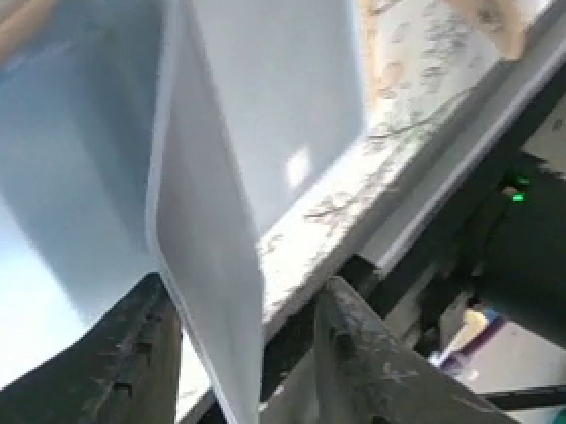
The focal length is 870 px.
depth of the point at (362, 278): 31 centimetres
depth of the point at (364, 197): 29 centimetres
depth of the point at (429, 366): 10 centimetres
